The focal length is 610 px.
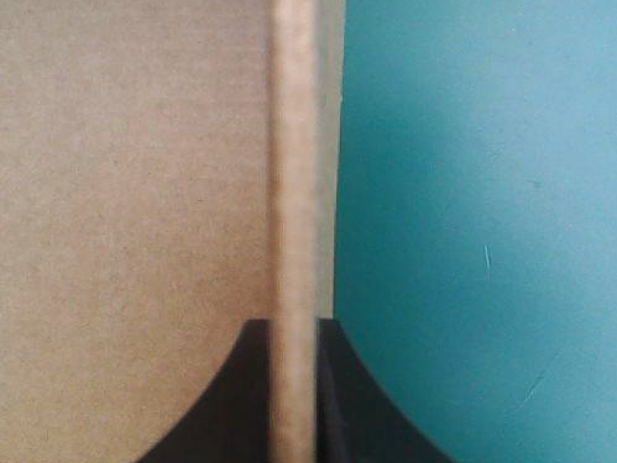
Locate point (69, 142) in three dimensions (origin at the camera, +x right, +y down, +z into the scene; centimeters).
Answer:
(-6.2, -2.3, 15.5)

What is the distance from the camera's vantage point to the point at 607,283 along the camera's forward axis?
0.260m

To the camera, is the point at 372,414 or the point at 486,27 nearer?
the point at 372,414

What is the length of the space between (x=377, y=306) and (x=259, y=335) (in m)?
0.181

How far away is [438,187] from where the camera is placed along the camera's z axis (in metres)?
0.279

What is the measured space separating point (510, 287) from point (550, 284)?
16 millimetres

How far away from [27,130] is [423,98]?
0.590 ft

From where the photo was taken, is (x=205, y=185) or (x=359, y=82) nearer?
(x=205, y=185)

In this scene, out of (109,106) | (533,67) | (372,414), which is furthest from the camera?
(533,67)

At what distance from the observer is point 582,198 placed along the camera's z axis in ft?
0.860

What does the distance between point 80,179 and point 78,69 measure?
28 millimetres

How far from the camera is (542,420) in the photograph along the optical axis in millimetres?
266

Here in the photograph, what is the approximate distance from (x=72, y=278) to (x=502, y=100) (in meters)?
0.197

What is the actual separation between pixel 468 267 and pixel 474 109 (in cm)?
7.1

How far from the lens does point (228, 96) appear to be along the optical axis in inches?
5.82

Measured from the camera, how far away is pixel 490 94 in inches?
10.73

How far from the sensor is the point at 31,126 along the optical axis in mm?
156

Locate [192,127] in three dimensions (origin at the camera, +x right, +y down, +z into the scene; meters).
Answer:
(-0.029, -0.026, 0.151)

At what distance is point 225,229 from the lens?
0.154 metres

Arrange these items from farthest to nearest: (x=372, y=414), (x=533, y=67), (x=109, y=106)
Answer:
(x=533, y=67) > (x=109, y=106) > (x=372, y=414)

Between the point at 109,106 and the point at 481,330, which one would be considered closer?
the point at 109,106

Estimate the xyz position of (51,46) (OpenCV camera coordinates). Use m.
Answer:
(-0.065, -0.047, 0.152)

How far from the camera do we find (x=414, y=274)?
281mm
